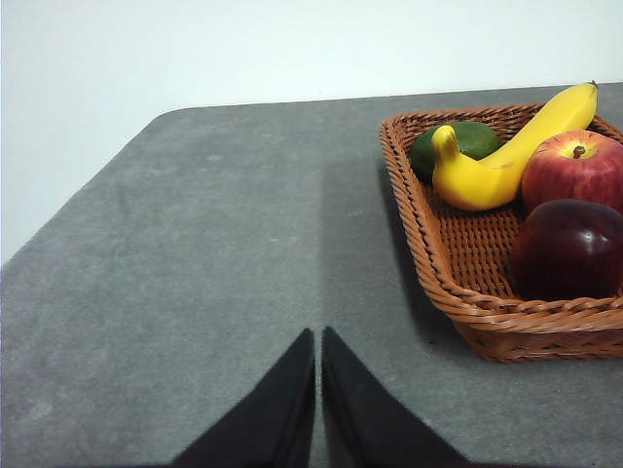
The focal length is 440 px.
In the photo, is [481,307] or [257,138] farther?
[257,138]

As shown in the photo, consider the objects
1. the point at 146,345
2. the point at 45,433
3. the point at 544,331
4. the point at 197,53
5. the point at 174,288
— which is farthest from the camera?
the point at 197,53

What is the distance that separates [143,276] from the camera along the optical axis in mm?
342

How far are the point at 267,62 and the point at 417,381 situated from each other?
57.1 centimetres

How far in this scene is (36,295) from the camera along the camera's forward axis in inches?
12.99

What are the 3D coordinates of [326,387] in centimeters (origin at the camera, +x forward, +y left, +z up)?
(10.8, -0.2, -3.7)

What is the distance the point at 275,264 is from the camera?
34.4 cm

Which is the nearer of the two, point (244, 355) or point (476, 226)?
point (244, 355)

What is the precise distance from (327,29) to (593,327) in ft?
1.910

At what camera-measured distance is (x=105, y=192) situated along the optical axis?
46.9 cm

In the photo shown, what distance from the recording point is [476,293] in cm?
21.3

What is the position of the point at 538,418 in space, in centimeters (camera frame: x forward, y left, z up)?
(22.3, -11.0, -9.2)

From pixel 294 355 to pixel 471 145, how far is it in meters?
0.327

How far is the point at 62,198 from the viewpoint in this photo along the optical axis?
797 mm

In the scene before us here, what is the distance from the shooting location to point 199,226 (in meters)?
0.400

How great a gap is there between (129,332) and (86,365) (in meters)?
0.031

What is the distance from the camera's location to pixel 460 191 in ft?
1.087

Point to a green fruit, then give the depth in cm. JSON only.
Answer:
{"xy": [477, 139], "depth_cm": 38.5}
